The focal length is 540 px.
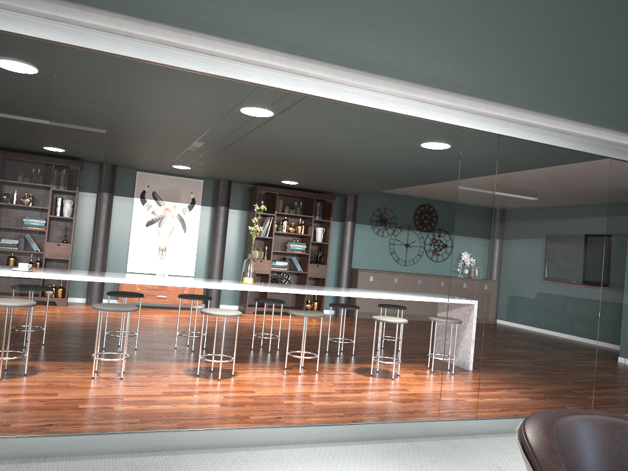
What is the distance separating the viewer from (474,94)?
124 inches

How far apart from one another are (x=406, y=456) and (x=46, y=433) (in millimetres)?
1776

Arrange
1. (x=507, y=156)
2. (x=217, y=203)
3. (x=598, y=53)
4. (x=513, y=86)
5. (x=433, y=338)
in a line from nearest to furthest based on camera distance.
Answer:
1. (x=598, y=53)
2. (x=513, y=86)
3. (x=507, y=156)
4. (x=433, y=338)
5. (x=217, y=203)

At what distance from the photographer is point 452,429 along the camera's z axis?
329cm

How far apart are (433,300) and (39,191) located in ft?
12.4

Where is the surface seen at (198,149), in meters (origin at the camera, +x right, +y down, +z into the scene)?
(-1.26, -0.94, 5.91)

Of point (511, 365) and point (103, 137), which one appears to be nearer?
point (103, 137)

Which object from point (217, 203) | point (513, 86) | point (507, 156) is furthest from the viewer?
point (217, 203)

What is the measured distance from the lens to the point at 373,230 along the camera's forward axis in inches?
382

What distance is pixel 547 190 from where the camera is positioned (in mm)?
3588

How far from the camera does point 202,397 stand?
11.9 feet

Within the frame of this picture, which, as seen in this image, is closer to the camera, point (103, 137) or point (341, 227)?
point (103, 137)

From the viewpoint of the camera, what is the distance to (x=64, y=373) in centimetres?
251

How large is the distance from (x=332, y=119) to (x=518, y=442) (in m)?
3.33

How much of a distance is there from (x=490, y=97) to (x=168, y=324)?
190 inches

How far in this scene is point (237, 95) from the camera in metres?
3.64

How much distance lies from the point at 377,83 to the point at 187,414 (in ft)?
7.29

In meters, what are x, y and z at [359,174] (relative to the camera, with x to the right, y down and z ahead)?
(0.55, -0.75, 6.66)

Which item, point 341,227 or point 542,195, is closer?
point 542,195

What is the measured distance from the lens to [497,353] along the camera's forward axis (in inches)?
135

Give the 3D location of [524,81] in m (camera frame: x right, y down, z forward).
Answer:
(1.12, -0.81, 2.88)

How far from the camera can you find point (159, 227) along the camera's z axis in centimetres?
828

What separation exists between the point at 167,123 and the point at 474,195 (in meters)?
2.74
